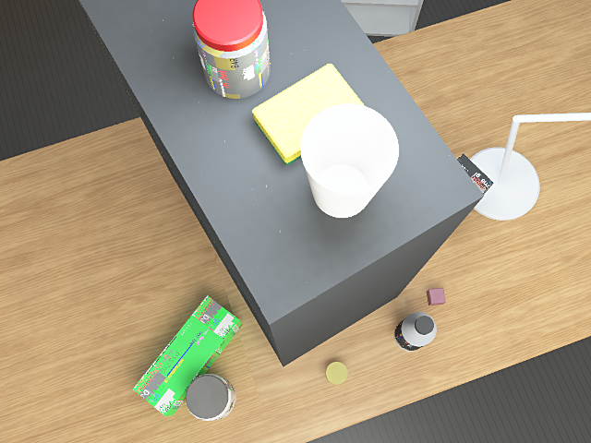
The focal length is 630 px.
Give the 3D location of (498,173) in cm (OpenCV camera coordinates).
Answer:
(40.5, -9.5, 125.7)

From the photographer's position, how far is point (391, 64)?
135.1 cm

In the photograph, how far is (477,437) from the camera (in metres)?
1.85

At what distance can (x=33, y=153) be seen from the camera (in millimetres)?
1294

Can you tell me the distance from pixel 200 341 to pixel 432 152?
0.62 m

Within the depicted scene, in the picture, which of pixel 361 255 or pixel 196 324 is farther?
pixel 196 324

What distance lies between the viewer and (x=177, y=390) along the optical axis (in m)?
1.09

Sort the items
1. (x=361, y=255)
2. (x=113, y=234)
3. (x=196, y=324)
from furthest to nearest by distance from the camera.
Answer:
(x=113, y=234) → (x=196, y=324) → (x=361, y=255)

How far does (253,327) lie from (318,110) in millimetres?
637

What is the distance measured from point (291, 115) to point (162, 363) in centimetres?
62.6

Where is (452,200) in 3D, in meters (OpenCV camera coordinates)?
(0.160, -0.021, 0.639)

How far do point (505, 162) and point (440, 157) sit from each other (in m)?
0.55

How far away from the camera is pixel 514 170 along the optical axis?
126.0cm

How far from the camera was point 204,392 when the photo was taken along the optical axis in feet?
3.40

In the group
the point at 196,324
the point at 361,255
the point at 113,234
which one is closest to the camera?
the point at 361,255

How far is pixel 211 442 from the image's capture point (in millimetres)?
1129

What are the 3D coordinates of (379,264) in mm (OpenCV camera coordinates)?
(89, 45, 661)

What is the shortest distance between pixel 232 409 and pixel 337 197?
2.282ft

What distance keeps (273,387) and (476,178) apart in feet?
1.71

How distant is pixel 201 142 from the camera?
2.164 feet

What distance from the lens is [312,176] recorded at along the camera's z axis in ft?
1.75
